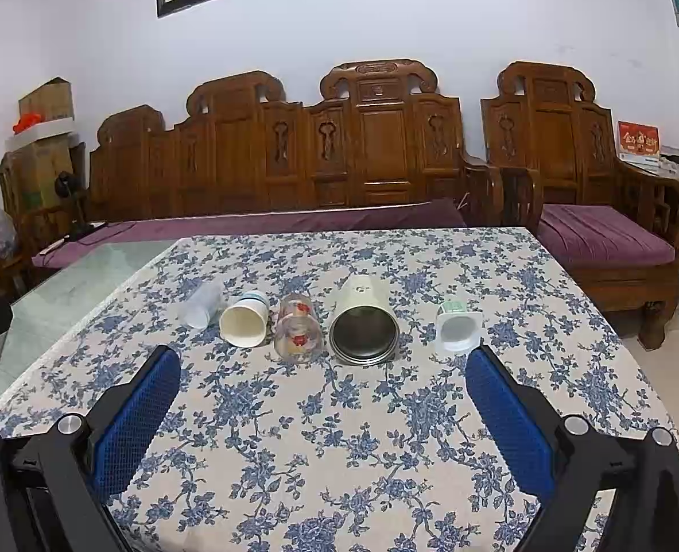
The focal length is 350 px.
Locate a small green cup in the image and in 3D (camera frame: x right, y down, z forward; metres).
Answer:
(457, 327), at (0.157, 0.070, 0.450)

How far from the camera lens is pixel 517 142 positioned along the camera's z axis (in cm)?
135.1

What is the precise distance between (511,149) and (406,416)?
1.40m

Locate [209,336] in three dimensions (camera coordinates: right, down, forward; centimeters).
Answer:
(-21.0, 10.0, 54.1)

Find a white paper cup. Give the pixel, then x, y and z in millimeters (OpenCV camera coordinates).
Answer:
(243,319), at (-140, 64, 506)

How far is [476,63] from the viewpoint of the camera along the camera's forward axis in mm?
1295

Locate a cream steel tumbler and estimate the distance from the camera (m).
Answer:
[363,321], 0.478 m

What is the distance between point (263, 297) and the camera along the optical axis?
565 mm

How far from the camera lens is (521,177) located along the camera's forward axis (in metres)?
0.95

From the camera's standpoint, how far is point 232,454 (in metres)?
0.34

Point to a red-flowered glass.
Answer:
(299, 327)

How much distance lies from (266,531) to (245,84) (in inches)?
67.29

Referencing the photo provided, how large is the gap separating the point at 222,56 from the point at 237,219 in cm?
84.7

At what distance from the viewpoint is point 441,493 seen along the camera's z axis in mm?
280

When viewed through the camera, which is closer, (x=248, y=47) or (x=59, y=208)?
(x=248, y=47)

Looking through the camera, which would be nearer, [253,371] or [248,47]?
[253,371]

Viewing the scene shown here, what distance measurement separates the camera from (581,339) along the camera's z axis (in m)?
0.44

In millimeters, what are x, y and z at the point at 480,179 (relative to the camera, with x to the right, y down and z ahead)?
(456, -303, 1046)

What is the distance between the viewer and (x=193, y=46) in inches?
56.40

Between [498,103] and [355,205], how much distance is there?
81.4cm
